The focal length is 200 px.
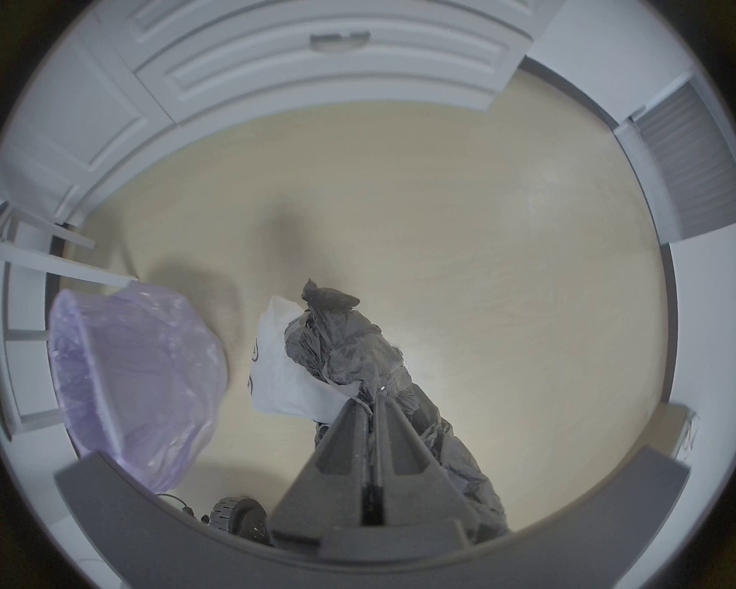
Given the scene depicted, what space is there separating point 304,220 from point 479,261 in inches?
12.87

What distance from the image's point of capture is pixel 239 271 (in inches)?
12.39

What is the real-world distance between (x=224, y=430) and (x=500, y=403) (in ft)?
1.76

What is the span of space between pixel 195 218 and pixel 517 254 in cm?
67.4

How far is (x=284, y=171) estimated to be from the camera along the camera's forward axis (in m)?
0.33

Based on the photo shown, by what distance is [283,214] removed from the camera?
12.87 inches

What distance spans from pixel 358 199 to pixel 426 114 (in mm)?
310

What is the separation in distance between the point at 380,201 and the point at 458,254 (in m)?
0.17

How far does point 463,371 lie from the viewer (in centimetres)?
31.9

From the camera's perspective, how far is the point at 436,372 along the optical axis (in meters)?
0.32

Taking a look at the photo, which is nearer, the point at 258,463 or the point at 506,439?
the point at 258,463

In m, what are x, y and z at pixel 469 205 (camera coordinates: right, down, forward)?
(0.201, -0.178, 0.350)

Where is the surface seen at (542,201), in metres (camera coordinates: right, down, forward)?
(0.439, -0.233, 0.369)

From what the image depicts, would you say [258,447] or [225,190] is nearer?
[258,447]

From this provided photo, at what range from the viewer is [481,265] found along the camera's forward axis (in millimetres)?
339

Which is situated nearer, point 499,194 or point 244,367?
point 244,367

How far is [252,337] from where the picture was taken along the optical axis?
0.31 meters

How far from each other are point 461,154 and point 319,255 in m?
0.38

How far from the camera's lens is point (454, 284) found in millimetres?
332

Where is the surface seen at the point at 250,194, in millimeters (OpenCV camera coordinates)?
(-228, -195, 327)

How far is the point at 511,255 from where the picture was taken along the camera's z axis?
34.6 cm
